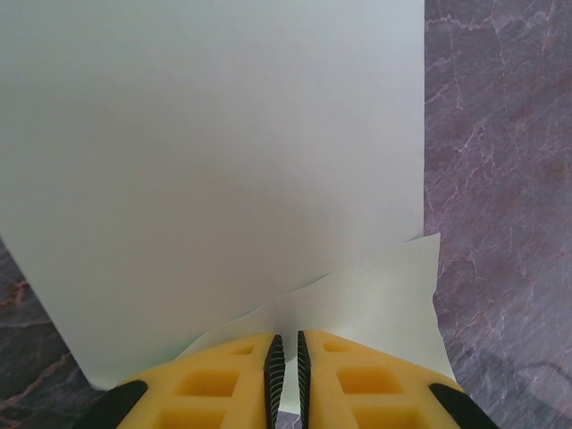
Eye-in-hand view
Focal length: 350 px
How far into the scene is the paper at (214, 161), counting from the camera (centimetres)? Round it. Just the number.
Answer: 7
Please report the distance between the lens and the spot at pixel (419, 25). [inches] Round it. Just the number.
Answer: 4
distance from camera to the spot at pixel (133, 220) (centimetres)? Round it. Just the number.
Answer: 7
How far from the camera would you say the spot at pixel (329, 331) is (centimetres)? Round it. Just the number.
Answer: 10
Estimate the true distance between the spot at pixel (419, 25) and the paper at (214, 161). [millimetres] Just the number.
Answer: 65
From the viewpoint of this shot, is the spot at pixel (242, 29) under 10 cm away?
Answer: Yes.
